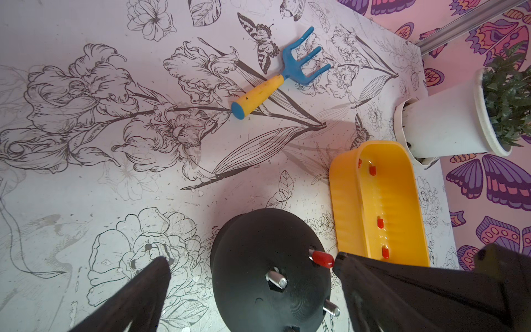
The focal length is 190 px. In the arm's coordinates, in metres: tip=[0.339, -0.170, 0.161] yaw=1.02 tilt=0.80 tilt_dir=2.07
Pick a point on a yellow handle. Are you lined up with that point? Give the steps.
Yellow handle: pixel (255, 97)
Spot straight below the gripper: (199, 230)
Offset right in the image ~ 0.061 m
Offset up in the image ~ 0.166 m
Image right, in the arm's axes = (cos(yaw), sin(yaw)) = (cos(1.02), sin(1.02)) = (0.523, 0.852)
Image up, in the arm's axes = (-sin(yaw), cos(yaw)) = (-0.852, 0.523)
Move = offset right * image right + offset up * image up = 0.061 * (0.523, 0.852) + 0.166 * (-0.852, 0.523) = (-0.110, 0.139) m
Goal = tip + move = (0.339, -0.170) + (-0.110, 0.139) = (0.229, -0.031) m
Length of the move = sqrt((-0.110)**2 + 0.139**2) = 0.177 m
Lined up (within 0.02 m)? 0.177 >= 0.02, so no
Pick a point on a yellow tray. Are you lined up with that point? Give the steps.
Yellow tray: pixel (369, 197)
Spot straight below the gripper: (199, 230)
Offset right in the image ~ 0.334 m
Offset up in the image ~ 0.041 m
Image right, in the arm's axes = (cos(yaw), sin(yaw)) = (cos(1.02), sin(1.02)) = (0.523, 0.852)
Image up, in the arm's axes = (-sin(yaw), cos(yaw)) = (-0.852, 0.523)
Move = offset right * image right + offset up * image up = 0.334 * (0.523, 0.852) + 0.041 * (-0.852, 0.523) = (0.140, 0.306) m
Goal = tip + move = (0.339, -0.170) + (0.140, 0.306) = (0.479, 0.136) m
Length of the move = sqrt(0.140**2 + 0.306**2) = 0.337 m
Lined up (within 0.02 m)? 0.337 >= 0.02, so no
